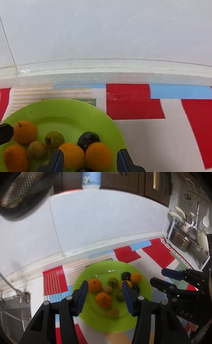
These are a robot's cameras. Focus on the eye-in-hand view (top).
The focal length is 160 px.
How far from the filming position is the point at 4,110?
0.879 ft

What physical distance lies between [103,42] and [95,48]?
0.71 inches

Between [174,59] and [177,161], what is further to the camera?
[174,59]

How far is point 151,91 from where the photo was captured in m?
0.297

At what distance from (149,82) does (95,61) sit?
0.113 meters

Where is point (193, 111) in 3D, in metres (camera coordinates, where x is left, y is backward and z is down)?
(-0.169, -0.270, 0.042)

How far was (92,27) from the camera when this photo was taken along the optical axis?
0.256 metres

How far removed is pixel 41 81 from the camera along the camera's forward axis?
30.1 centimetres

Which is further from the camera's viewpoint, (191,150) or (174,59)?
(174,59)

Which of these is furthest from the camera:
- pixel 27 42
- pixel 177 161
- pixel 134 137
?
pixel 27 42

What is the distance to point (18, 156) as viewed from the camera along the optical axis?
0.513 ft

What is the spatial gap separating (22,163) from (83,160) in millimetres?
77

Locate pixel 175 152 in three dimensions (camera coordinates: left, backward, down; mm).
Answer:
(-107, -207, 95)

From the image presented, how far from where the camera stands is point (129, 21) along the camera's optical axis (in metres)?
0.250

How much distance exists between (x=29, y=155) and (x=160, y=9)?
12.02 inches

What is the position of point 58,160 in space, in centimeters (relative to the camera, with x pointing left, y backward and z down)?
(3.1, -9.2, 4.9)

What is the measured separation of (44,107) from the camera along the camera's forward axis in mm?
253

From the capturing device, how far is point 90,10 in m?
0.237

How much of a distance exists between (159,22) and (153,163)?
0.225 metres

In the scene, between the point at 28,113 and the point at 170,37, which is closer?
the point at 28,113

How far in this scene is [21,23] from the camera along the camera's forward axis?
0.239 meters

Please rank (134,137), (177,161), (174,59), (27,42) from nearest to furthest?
(177,161) < (134,137) < (27,42) < (174,59)

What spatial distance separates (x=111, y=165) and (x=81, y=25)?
0.219 meters
